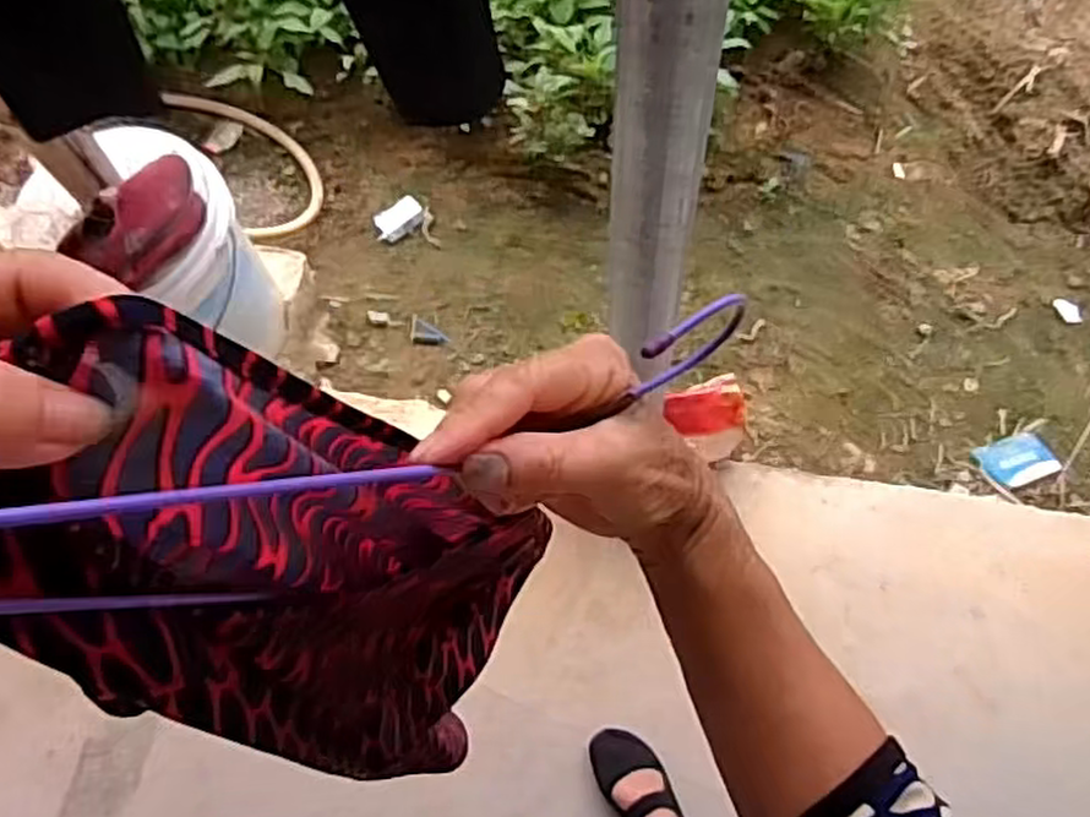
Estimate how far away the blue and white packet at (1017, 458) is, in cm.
154.4
